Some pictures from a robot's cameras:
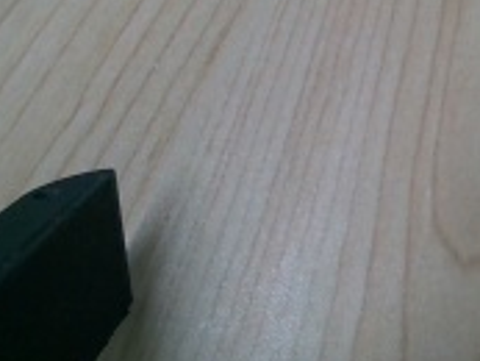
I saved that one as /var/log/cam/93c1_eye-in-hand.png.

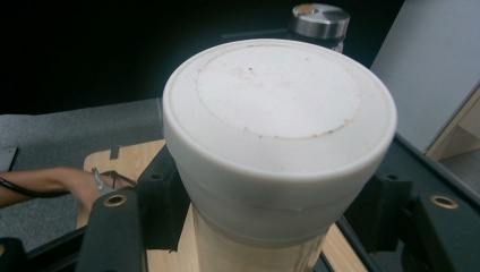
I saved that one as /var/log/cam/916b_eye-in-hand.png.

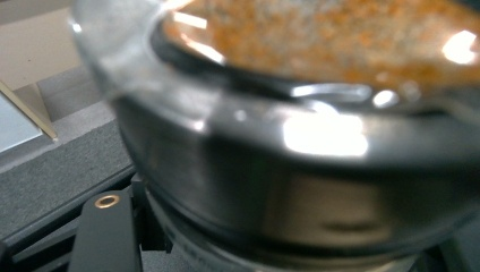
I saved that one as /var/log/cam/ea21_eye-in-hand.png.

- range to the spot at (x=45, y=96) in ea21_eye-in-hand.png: 206.7 cm
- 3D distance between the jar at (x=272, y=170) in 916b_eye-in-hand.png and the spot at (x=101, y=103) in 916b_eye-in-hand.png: 172.4 cm
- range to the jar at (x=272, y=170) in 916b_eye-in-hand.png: 4.6 cm
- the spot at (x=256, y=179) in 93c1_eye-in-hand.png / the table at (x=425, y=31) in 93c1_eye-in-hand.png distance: 4.3 cm
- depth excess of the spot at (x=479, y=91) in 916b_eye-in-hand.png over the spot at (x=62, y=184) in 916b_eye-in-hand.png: 110.4 cm
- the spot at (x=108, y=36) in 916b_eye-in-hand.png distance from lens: 127.3 cm
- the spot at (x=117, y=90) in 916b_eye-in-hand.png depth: 148.9 cm
